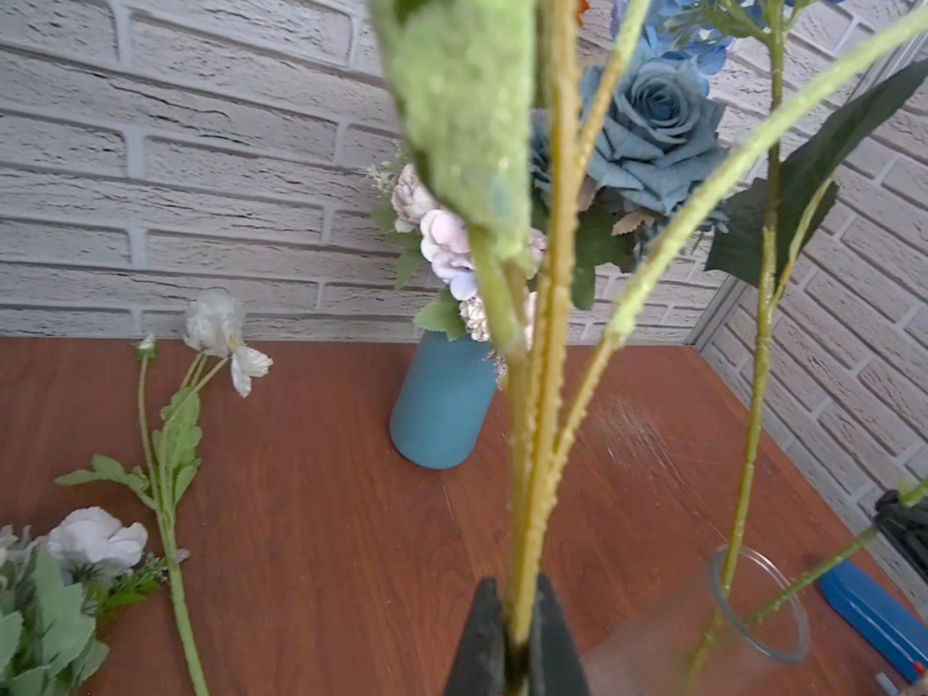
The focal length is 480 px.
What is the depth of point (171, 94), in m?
0.421
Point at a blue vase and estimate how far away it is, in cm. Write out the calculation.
Pixel: (440, 411)
Edges: (403, 384), (485, 416)
Size in the image = sqrt((485 - 403)**2 + (416 - 384)**2) = 88 px
Actual size ~ 8.9 cm
Distance from the camera = focal length * actual size / size in the image = 480 * 8.9 / 88 = 48.5 cm
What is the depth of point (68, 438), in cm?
41.6
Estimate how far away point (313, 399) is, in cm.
53.6
